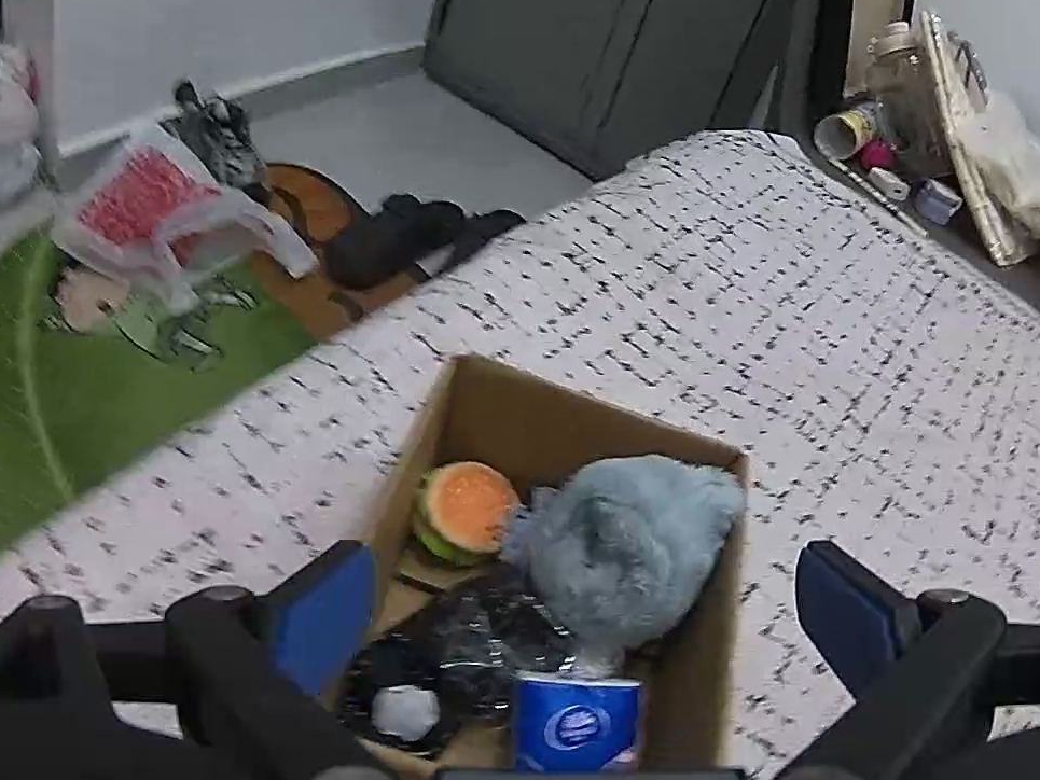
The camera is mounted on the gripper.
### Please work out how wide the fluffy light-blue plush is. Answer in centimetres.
9.8 centimetres

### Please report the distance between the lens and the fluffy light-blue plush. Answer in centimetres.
32.7 centimetres

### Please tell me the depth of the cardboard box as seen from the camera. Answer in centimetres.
39.3 centimetres

